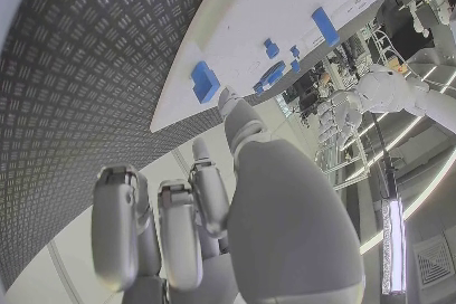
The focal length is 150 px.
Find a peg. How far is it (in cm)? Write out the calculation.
Position in the image: (206, 79)
Opposite edges: (194, 67), (211, 96)
Size in the image = sqrt((211 - 194)**2 + (96 - 67)**2) = 34 px
Physical size ~ 2.7 cm
Distance from the camera = focal length * physical size / size in the image = 150 * 2.7 / 34 = 11.9 cm
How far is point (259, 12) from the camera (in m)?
0.094
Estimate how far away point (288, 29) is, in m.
0.144
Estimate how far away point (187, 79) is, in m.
0.134
